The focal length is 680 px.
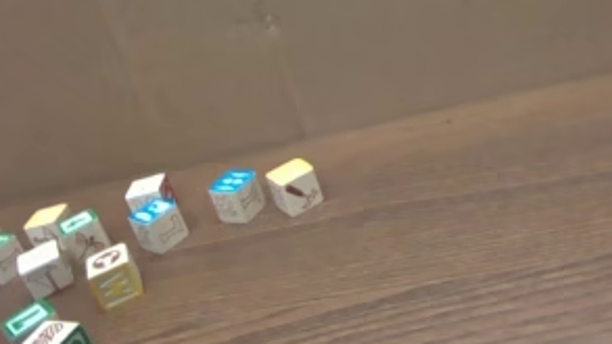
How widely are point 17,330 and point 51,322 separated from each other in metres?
0.023

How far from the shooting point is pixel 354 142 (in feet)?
2.014

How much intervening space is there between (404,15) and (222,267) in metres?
0.267

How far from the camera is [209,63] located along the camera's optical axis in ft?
2.106

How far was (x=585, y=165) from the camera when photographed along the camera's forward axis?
0.462 metres

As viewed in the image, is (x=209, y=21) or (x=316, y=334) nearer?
(x=316, y=334)

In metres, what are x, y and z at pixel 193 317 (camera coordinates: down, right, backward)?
(0.095, -0.073, -0.456)

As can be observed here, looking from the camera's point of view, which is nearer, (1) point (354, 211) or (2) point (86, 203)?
(1) point (354, 211)

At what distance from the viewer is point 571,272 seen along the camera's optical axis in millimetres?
375

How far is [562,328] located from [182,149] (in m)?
0.447

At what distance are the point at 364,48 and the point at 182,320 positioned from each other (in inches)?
11.38

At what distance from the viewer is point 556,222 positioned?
1.367 feet

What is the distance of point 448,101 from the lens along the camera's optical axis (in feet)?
2.025

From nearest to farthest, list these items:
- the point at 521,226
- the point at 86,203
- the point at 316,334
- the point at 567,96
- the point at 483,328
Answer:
the point at 483,328, the point at 316,334, the point at 521,226, the point at 567,96, the point at 86,203

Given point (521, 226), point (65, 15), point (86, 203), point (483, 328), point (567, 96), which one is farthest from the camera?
point (86, 203)

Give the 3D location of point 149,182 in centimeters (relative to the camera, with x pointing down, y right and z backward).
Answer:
(0.8, -13.4, -59.8)

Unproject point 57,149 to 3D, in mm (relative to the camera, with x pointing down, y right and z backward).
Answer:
(-25, -257, -726)

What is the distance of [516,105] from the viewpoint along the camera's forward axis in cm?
57.9

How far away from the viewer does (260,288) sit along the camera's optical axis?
461mm

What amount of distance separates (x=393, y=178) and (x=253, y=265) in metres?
0.132

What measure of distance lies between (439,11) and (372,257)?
246mm

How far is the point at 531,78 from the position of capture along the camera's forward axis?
592mm
